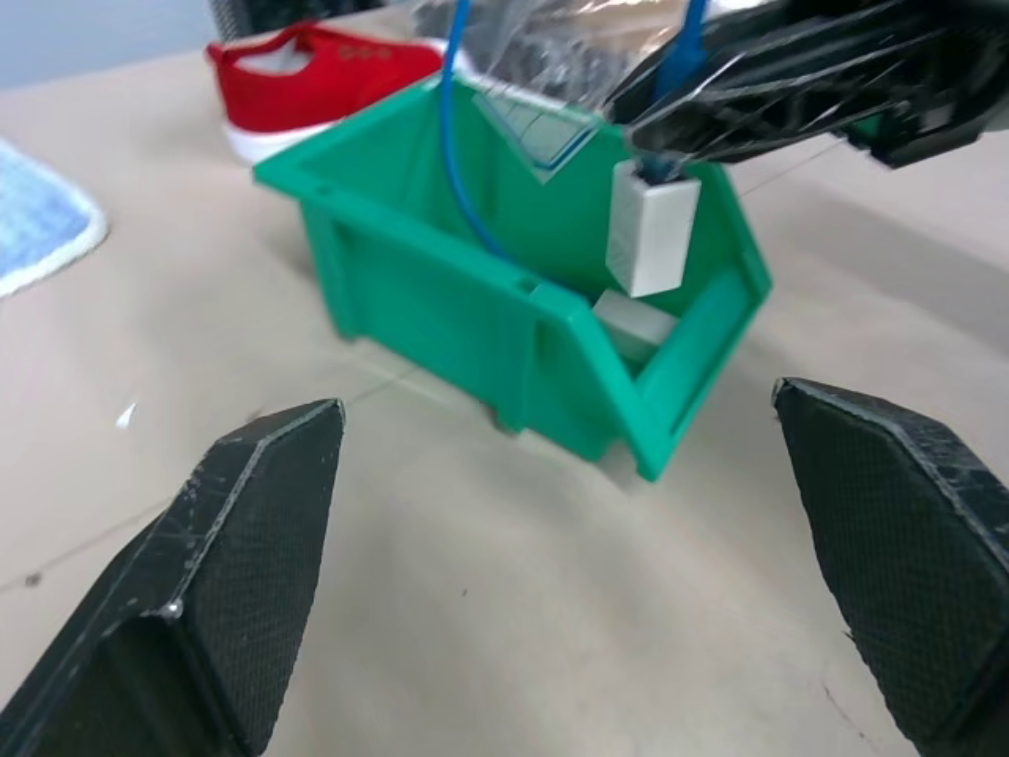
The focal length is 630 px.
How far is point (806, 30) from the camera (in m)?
0.121
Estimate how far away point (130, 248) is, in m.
0.336
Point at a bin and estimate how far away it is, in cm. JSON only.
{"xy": [506, 330], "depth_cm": 20.9}
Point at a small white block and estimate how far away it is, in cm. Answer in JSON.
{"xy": [650, 216], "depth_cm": 17.0}
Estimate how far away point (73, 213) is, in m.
0.331
